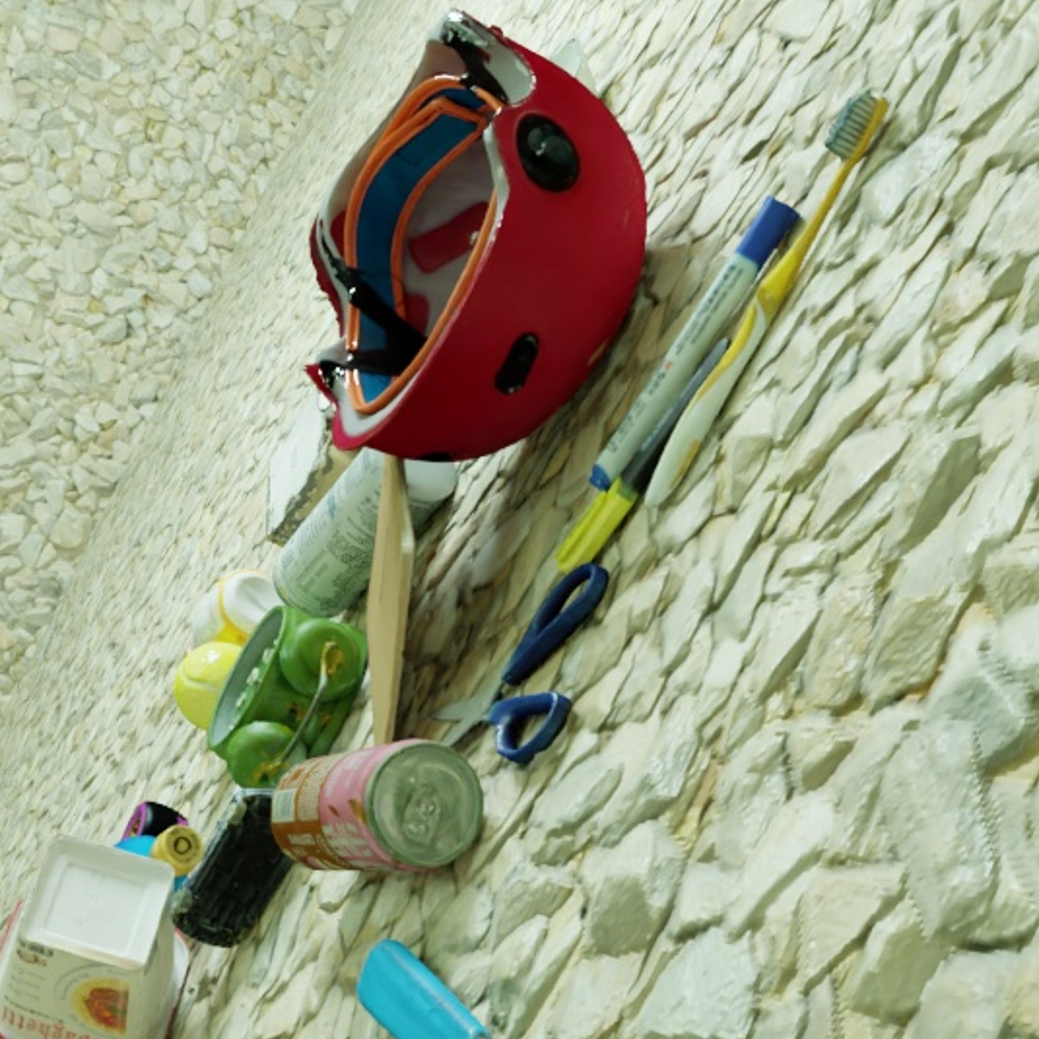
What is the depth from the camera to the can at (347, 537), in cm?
111.7
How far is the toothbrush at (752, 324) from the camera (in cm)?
74.2
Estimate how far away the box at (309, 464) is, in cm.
129.6
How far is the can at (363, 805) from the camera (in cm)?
83.3
